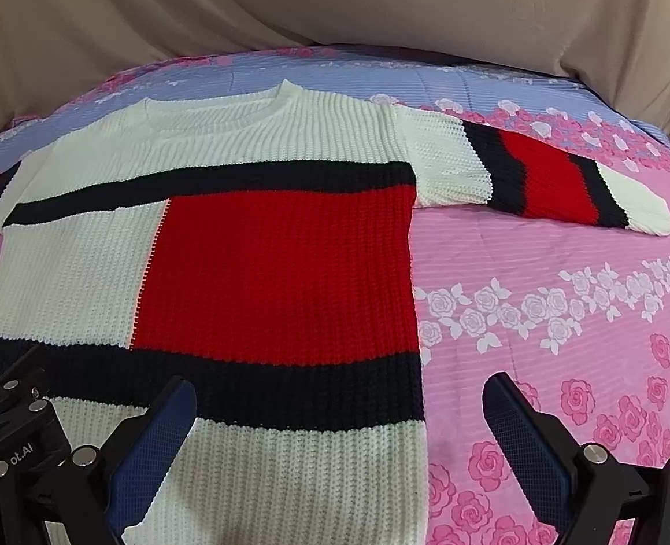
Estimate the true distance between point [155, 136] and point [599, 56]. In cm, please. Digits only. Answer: 76.1
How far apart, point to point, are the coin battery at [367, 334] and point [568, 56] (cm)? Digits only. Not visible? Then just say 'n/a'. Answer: n/a
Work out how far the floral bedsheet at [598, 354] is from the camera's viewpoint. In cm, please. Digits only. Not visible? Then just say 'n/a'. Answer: 24.7
